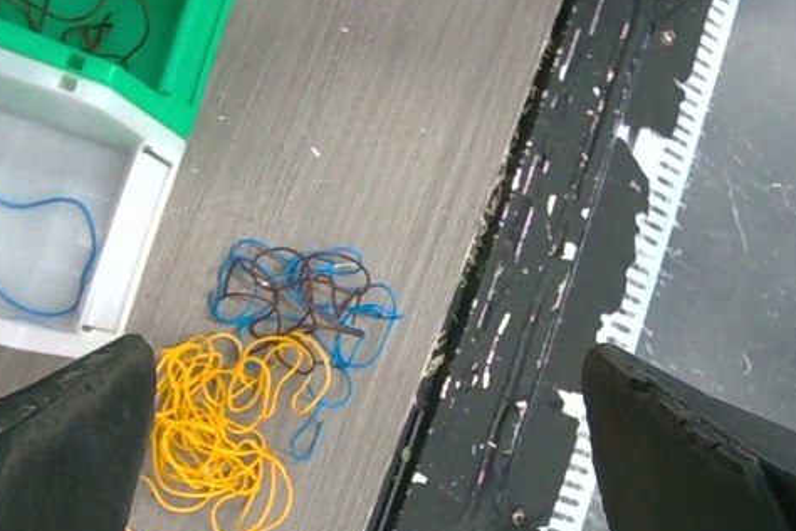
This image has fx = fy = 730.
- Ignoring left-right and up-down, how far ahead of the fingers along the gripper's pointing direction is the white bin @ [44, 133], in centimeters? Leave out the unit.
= 22
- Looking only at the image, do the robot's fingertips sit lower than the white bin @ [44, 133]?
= yes
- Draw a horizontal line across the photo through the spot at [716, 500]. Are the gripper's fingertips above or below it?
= above
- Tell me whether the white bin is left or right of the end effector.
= left
